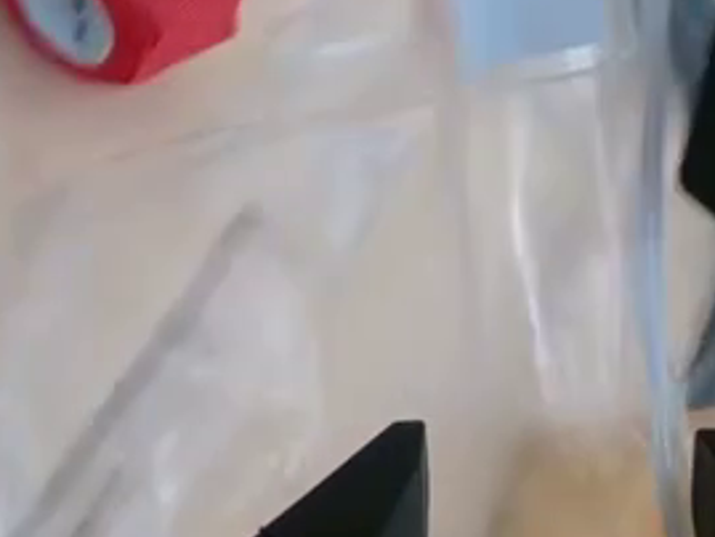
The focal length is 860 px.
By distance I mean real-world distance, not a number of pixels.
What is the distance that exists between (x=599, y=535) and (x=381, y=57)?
0.225 m

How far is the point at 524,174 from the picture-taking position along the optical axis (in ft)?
1.464

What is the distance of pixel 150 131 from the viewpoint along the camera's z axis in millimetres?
292

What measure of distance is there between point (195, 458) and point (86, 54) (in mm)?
132

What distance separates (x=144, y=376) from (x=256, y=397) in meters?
0.045

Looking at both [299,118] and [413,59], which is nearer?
[299,118]

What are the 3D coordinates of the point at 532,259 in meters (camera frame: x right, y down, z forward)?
(0.094, -0.005, 0.449)

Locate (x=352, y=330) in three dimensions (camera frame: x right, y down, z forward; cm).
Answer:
(-0.1, 2.6, 35.2)

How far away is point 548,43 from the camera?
46.9 cm

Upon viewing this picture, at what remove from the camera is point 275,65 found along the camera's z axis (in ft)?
1.085

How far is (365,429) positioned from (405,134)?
12.9 centimetres

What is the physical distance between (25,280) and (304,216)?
0.357ft

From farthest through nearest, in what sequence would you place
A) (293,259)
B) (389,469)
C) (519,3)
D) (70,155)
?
(519,3) > (293,259) > (70,155) > (389,469)

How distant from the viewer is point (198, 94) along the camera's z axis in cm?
30.6

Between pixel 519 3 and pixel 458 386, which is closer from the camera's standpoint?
pixel 458 386

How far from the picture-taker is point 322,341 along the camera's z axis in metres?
0.340

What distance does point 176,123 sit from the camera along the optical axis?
0.984ft

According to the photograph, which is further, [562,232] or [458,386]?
[562,232]

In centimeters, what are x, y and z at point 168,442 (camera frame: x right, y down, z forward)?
(-6.1, 5.7, 29.0)

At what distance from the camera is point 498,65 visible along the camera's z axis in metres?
0.433

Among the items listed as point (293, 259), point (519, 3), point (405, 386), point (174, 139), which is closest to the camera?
point (174, 139)

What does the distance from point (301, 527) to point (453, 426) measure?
1.078 ft

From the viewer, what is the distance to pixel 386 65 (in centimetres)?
37.5
